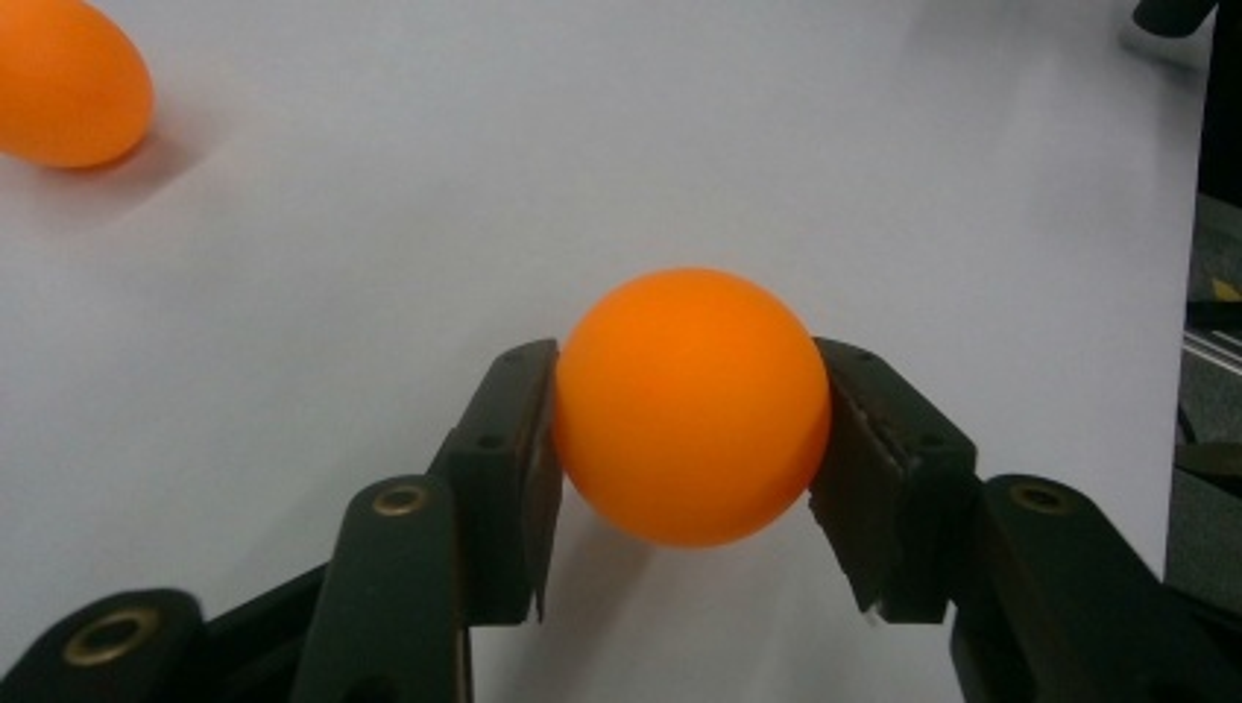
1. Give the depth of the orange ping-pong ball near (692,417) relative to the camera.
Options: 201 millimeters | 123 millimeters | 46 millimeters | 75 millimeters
75 millimeters
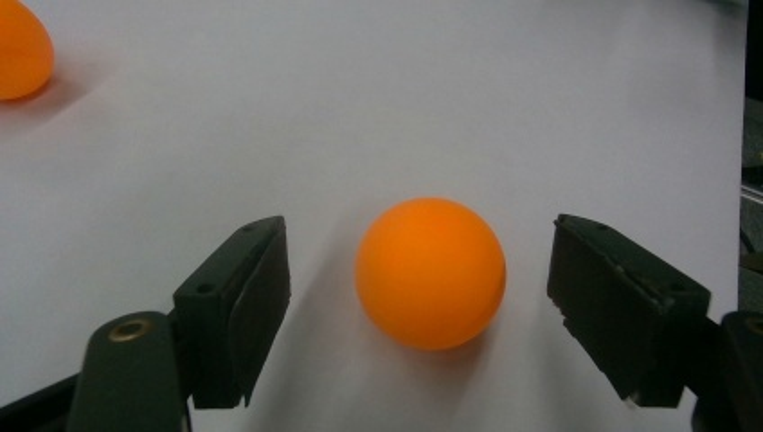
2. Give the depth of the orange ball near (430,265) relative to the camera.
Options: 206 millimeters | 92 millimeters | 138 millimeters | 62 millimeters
92 millimeters
